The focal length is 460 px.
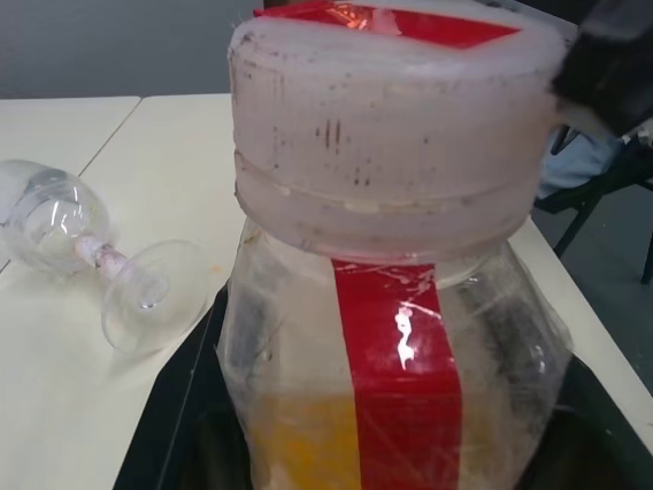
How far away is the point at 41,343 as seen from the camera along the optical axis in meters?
0.27

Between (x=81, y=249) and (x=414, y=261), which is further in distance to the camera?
(x=81, y=249)

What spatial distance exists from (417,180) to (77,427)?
0.24 meters

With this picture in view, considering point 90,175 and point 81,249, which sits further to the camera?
point 90,175

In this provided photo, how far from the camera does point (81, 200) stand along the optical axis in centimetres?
29.0

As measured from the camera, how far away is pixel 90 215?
29.3 centimetres

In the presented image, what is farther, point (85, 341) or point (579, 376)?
point (85, 341)

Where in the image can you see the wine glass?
[74, 242]

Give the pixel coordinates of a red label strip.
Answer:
[396,341]

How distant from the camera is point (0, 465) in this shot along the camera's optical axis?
0.21 metres

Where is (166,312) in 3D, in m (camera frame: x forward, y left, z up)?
(0.281, 0.099, -0.042)

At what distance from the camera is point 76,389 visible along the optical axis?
24.3 cm

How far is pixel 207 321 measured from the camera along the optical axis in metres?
0.07

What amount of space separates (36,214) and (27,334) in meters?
0.07

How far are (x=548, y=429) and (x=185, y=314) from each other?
246 mm

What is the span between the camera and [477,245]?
61mm

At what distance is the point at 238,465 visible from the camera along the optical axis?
63 mm

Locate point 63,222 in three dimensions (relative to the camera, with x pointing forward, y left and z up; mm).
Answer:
(282, 165, 14)
